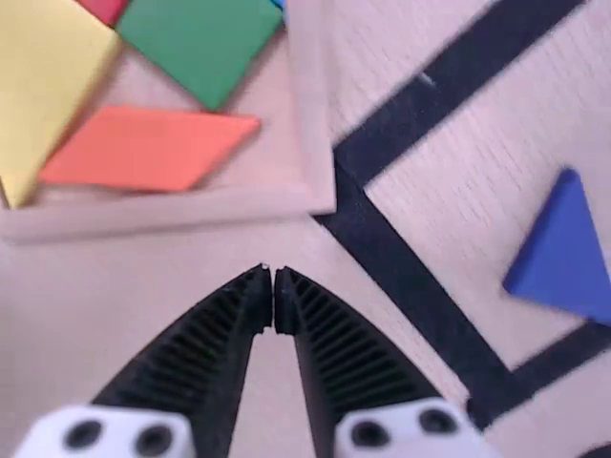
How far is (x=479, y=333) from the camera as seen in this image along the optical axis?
0.173 m

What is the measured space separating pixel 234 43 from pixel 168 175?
4.6 cm

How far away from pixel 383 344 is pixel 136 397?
2.03 inches

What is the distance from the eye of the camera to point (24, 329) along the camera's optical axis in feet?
0.552

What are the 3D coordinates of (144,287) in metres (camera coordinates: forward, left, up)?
(0.163, 0.058, -0.024)

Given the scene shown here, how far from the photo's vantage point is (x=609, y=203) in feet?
0.508

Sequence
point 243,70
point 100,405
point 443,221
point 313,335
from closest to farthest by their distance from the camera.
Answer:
point 100,405
point 313,335
point 243,70
point 443,221

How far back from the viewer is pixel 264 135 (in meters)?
0.144

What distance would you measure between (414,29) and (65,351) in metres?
0.173

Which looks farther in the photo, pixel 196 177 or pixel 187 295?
pixel 187 295

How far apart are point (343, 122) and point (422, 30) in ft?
0.119

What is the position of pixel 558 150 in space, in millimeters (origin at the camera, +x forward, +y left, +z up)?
(148, -88, 25)

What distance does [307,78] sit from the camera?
0.454ft

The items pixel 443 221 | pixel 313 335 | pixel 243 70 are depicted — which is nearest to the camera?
pixel 313 335

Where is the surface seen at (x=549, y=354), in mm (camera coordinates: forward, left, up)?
(177, -102, -54)

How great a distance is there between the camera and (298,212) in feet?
0.482

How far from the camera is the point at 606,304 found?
15.9cm

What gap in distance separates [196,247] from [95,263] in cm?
3.7

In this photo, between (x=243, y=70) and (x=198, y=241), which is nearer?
(x=243, y=70)

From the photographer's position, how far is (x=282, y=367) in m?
0.178

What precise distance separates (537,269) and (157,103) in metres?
0.142

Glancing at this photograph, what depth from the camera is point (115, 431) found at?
0.236ft
